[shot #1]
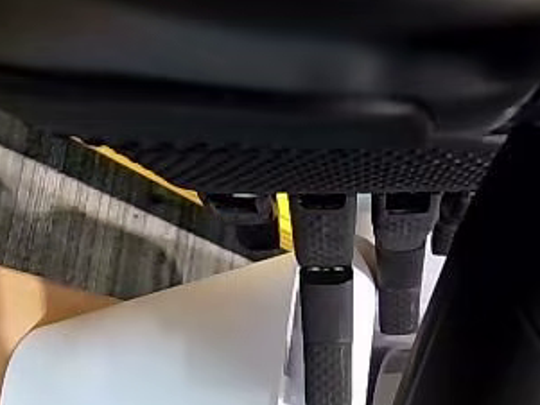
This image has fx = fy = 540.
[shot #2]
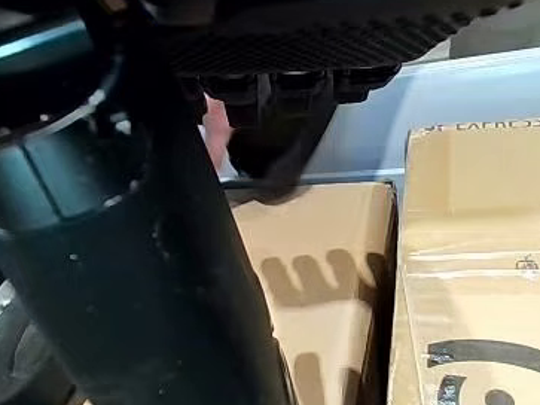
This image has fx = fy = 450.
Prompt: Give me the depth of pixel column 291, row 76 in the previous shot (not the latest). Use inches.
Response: 2.0

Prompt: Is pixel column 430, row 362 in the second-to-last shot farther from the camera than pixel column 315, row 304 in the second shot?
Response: no

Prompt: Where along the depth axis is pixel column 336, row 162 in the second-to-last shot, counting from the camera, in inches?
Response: 3.0

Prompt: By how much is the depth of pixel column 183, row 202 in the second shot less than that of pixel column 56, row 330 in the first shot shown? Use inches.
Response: 12.8

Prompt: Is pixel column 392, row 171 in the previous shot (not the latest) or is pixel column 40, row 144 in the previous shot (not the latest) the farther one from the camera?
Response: pixel column 40, row 144 in the previous shot (not the latest)

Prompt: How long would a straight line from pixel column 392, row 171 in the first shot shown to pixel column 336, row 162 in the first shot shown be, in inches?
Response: 0.4

